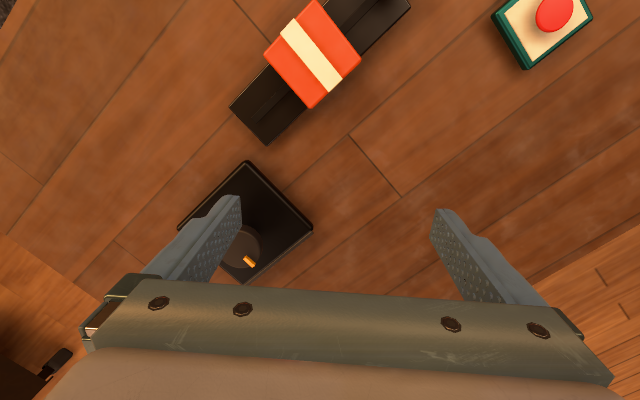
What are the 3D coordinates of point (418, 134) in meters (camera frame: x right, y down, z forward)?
(0.151, -0.101, 0.430)

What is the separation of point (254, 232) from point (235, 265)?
0.061 metres

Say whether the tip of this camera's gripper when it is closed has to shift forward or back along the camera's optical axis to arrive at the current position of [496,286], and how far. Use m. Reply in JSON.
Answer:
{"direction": "back", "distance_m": 0.063}

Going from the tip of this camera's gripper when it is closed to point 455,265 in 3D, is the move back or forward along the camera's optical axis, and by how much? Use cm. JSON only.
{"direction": "back", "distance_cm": 3.3}

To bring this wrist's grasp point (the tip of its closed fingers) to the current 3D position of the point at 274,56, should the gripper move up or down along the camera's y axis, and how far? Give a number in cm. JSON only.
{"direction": "up", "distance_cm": 18.9}

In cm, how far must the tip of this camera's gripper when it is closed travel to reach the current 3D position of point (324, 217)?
32.3

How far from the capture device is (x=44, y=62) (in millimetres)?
411

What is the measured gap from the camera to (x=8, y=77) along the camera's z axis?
0.420 metres

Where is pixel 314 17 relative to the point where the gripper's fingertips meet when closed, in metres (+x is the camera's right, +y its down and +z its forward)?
(-0.016, -0.227, 0.171)

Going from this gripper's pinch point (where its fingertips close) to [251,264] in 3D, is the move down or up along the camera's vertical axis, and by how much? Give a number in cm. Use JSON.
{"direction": "down", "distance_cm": 8.8}

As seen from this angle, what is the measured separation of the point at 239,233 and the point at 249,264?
0.167 feet

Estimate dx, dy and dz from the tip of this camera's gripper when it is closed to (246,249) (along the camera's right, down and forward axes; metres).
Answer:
(-0.120, 0.065, 0.258)

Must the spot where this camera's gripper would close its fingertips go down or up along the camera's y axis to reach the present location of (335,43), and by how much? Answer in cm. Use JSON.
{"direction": "up", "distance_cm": 20.2}

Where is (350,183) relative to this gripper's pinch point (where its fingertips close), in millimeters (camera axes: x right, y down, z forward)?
(41, -37, 299)

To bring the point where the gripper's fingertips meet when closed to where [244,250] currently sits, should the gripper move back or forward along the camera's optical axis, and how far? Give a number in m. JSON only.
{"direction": "forward", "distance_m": 0.259}

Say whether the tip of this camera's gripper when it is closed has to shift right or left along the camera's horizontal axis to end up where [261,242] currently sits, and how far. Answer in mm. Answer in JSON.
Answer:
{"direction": "left", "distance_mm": 99}

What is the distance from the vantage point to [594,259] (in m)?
1.354

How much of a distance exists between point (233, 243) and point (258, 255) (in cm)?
4.1

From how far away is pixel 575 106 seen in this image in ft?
1.342

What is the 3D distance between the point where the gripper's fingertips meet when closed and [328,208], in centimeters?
31.6
